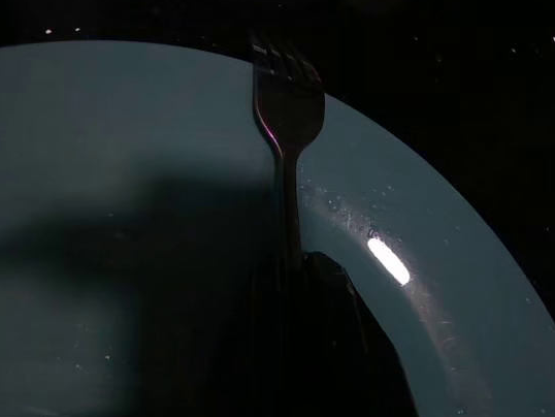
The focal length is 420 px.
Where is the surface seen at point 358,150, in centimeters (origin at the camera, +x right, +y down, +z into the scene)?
(2.3, -1.7, 12.2)

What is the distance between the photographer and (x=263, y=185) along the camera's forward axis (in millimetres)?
110

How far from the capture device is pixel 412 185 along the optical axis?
124 mm

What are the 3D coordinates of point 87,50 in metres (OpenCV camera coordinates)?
(-0.049, -0.041, 0.106)

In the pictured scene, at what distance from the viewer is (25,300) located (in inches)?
3.47

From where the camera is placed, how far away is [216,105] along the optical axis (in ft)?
0.38

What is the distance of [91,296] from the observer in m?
0.09

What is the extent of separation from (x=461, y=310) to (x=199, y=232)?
76 mm

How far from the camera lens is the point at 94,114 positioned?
0.336 feet

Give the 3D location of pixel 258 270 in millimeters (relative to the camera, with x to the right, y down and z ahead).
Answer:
(-4, 13, 86)

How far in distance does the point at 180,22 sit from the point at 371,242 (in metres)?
0.09

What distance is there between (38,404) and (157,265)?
0.04m

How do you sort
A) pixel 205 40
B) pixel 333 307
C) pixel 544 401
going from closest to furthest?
pixel 333 307, pixel 544 401, pixel 205 40

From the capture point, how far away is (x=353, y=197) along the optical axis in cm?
11.6

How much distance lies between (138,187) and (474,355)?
0.10 m

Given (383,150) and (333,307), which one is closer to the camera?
(333,307)

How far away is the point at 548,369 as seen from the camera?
4.40 inches

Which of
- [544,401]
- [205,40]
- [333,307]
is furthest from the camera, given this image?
[205,40]

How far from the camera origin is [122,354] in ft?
0.29

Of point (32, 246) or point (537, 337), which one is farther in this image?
point (537, 337)

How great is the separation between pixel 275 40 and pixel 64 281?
0.09 meters

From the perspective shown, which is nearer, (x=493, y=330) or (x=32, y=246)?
(x=32, y=246)
